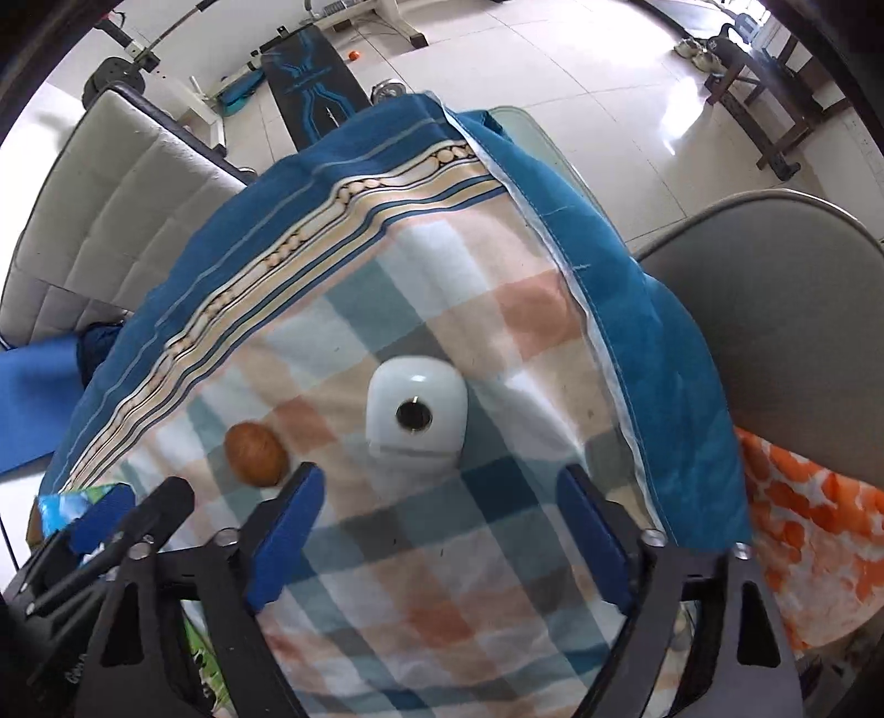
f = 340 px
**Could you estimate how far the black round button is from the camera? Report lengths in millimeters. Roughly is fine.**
144 mm

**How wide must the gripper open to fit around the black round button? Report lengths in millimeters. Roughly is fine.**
15 mm

